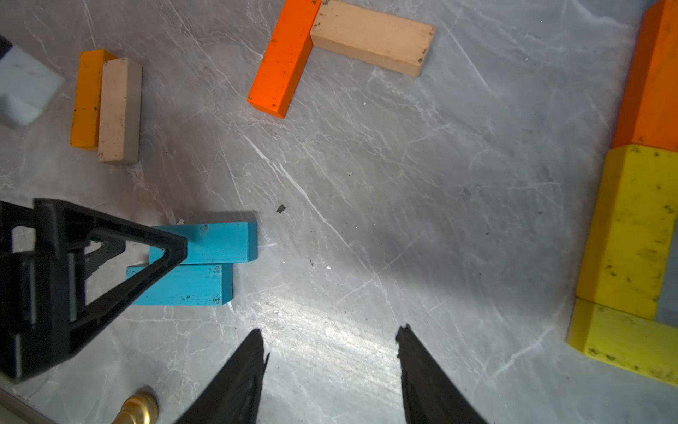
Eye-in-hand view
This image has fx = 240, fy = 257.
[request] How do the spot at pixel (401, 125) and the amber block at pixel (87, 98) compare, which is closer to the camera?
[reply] The spot at pixel (401, 125), it seems.
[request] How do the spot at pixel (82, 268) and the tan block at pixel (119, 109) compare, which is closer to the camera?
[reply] The spot at pixel (82, 268), it seems.
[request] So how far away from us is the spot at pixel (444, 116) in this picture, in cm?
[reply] It's 17.5 centimeters away.
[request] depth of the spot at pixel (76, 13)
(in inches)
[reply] The spot at pixel (76, 13) sits about 9.9 inches away.
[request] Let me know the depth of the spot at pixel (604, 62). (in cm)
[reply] Somewhere near 15.8 centimeters.
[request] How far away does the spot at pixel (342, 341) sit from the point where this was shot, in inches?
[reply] Close to 6.9 inches.
